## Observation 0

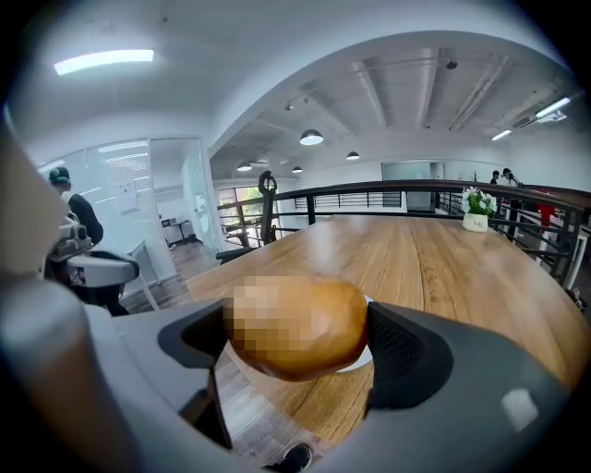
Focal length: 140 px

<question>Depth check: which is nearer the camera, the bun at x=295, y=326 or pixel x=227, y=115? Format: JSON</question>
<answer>{"answer": "bun at x=295, y=326"}</answer>
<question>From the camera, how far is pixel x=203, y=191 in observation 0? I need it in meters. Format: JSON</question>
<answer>{"answer_m": 2.36}</answer>
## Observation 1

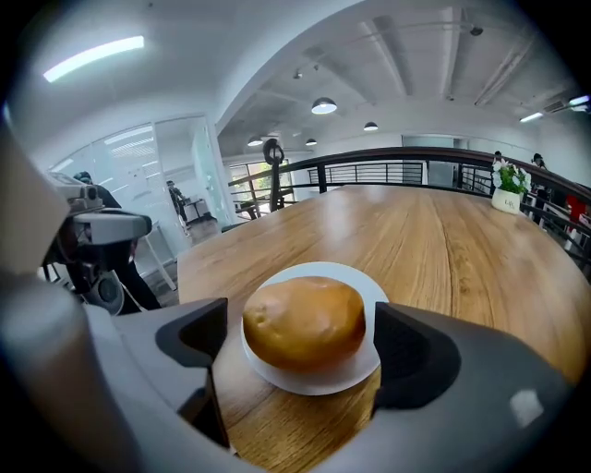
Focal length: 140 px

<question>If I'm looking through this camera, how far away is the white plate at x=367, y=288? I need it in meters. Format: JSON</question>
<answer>{"answer_m": 0.14}</answer>
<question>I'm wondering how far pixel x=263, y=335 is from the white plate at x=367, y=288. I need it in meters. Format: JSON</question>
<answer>{"answer_m": 0.12}</answer>
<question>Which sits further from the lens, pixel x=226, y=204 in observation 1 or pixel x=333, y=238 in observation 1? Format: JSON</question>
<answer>{"answer": "pixel x=226, y=204 in observation 1"}</answer>
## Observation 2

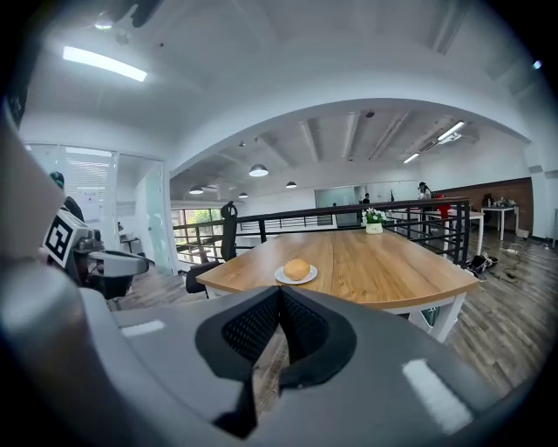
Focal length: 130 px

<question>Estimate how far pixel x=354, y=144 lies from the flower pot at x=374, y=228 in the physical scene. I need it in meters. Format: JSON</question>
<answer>{"answer_m": 4.86}</answer>
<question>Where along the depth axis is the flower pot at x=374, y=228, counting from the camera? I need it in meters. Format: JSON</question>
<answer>{"answer_m": 0.85}</answer>
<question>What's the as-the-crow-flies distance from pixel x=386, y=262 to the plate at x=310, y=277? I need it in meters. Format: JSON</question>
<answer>{"answer_m": 0.32}</answer>
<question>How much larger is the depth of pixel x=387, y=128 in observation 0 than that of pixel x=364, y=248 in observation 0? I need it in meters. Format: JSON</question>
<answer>{"answer_m": 3.60}</answer>
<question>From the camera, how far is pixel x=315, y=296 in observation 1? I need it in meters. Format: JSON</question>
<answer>{"answer_m": 0.07}</answer>
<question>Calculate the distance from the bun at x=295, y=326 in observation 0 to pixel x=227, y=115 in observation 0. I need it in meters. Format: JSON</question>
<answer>{"answer_m": 2.71}</answer>
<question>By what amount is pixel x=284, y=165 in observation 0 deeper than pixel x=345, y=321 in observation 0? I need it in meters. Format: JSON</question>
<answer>{"answer_m": 6.07}</answer>
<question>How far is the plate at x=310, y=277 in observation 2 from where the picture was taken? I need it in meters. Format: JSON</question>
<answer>{"answer_m": 0.41}</answer>
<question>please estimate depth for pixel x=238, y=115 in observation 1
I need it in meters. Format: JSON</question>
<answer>{"answer_m": 3.82}</answer>
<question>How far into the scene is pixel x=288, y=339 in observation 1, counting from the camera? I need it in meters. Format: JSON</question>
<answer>{"answer_m": 0.07}</answer>
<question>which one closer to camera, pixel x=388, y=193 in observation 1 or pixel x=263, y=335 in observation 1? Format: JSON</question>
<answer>{"answer": "pixel x=263, y=335 in observation 1"}</answer>
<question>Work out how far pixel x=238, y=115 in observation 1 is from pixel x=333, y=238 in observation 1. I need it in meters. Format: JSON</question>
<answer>{"answer_m": 5.84}</answer>
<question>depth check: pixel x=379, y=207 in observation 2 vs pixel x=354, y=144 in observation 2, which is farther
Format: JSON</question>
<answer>{"answer": "pixel x=354, y=144 in observation 2"}</answer>
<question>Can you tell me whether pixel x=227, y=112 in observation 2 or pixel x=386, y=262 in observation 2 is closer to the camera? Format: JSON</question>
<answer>{"answer": "pixel x=386, y=262 in observation 2"}</answer>
